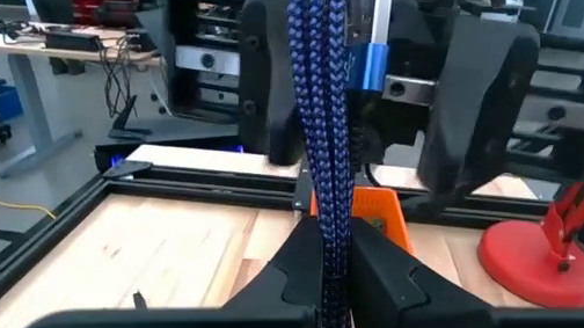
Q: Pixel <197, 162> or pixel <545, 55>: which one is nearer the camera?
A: pixel <545, 55>
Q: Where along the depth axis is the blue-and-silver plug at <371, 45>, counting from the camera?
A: 88 millimeters
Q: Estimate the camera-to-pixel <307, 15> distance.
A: 85 millimeters
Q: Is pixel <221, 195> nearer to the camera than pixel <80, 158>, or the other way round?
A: pixel <221, 195>
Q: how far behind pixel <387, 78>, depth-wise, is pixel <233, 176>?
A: 489 millimeters
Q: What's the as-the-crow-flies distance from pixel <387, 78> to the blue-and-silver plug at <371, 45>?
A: 67 millimeters
